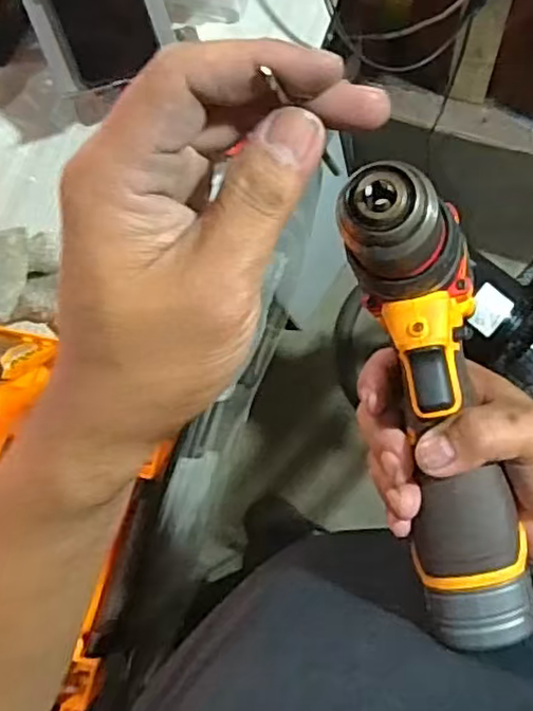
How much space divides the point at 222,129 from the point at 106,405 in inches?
3.68

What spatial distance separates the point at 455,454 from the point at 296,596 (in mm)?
139

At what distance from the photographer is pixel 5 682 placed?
309mm

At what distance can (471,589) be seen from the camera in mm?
335

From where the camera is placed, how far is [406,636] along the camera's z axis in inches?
14.01

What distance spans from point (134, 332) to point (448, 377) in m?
0.167

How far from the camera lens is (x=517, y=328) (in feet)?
2.551

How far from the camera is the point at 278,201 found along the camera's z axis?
0.206 metres

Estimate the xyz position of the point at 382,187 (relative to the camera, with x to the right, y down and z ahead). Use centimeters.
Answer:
(4.5, -6.6, 25.7)

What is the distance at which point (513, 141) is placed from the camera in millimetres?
1029

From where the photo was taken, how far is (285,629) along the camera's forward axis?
376mm

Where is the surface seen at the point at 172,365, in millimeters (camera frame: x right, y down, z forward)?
(-27, 0, 218)

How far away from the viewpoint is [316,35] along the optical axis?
72.5 cm

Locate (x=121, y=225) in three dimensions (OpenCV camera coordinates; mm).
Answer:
(-41, -39, 203)

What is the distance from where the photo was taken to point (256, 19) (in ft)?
2.421
